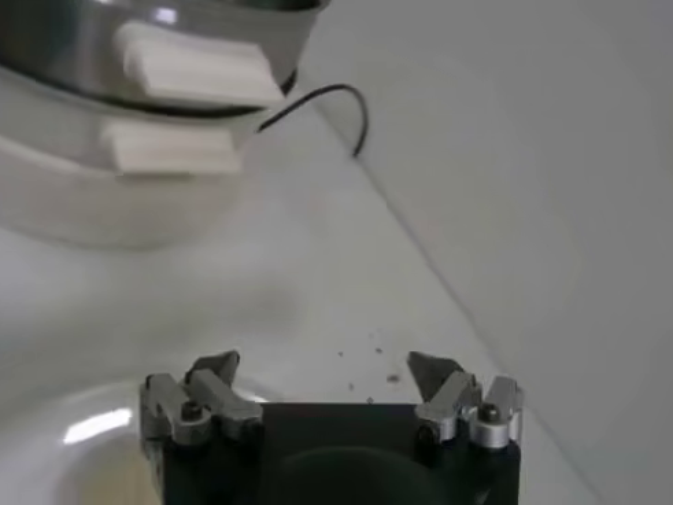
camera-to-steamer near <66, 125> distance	25.3 centimetres
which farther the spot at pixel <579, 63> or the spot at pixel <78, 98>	the spot at pixel <579, 63>
